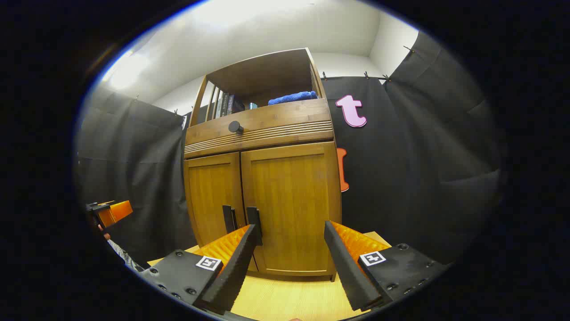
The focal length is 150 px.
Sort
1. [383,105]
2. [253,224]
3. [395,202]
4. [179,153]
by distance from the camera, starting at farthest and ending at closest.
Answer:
[179,153] → [383,105] → [395,202] → [253,224]

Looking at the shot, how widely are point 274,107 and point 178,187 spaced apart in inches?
47.45

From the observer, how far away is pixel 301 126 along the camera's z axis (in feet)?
1.334

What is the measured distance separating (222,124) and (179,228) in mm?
1178

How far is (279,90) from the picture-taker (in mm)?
828

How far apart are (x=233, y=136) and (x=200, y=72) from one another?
2.373 m

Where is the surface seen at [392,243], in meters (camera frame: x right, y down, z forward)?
(0.798, 0.672, 0.681)

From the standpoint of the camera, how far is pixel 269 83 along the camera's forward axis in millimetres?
741

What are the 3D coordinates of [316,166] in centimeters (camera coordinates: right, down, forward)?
(8.4, 0.6, 38.3)

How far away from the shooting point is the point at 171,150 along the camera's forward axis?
1048mm

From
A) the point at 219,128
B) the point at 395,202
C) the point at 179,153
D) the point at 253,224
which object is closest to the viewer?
the point at 253,224

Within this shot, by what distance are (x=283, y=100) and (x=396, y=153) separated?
0.866m

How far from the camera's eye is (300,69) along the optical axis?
0.621 m

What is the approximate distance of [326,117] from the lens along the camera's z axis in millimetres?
394

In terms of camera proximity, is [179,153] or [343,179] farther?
[179,153]

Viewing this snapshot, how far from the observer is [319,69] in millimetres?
1035

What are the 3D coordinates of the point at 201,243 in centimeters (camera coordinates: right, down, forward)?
(-37.0, 39.7, 45.4)

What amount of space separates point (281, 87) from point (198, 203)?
2.821 feet

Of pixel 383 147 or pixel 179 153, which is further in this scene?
pixel 179 153

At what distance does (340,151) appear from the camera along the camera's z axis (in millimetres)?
885

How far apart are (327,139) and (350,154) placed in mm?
569

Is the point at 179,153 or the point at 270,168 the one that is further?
the point at 179,153

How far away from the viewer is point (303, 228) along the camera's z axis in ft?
1.223
